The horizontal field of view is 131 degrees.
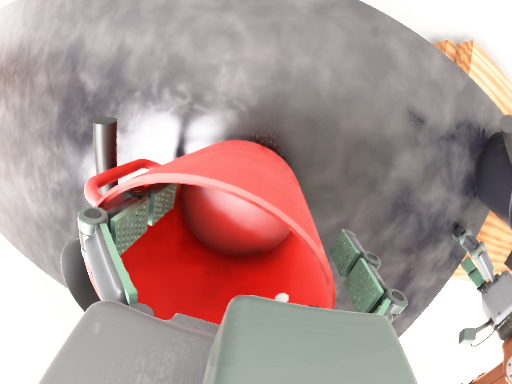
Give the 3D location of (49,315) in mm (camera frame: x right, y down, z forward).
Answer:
(-746, 446, 470)

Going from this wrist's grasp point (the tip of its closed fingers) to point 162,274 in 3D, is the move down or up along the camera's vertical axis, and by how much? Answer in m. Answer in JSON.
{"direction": "down", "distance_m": 0.062}

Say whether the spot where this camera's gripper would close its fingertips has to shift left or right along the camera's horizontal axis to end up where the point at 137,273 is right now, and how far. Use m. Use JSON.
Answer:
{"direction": "left", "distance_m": 0.105}

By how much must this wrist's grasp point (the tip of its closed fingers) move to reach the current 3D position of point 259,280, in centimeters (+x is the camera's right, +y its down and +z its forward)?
(0.3, 7.8, 6.5)

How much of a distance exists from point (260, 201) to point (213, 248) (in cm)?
22.4

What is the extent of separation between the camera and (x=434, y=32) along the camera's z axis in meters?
0.281

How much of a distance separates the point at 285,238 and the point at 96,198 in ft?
0.709

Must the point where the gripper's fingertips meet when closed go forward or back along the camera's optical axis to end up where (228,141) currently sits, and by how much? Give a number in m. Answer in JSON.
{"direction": "forward", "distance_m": 0.059}

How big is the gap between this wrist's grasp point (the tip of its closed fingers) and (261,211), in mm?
98

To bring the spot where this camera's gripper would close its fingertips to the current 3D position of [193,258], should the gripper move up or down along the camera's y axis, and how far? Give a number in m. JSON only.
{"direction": "down", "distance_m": 0.060}

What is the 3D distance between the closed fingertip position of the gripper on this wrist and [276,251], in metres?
0.115

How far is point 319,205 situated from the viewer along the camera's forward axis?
27.2 cm

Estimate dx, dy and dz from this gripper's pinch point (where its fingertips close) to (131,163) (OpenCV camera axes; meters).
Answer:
(-0.116, -0.047, 0.014)

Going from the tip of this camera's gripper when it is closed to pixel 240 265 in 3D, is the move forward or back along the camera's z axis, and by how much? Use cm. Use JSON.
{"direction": "forward", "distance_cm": 10.1}

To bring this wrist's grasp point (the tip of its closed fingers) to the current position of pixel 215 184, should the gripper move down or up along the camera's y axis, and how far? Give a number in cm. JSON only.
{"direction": "up", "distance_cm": 2.3}

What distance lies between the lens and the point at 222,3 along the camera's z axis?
193 millimetres

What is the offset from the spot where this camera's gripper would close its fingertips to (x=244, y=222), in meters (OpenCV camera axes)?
(-0.015, 0.017, 0.104)

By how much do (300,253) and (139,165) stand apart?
17.8 centimetres

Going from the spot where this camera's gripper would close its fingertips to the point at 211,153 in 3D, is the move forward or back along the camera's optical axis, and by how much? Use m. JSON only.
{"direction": "back", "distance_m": 0.029}

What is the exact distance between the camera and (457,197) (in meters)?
0.255
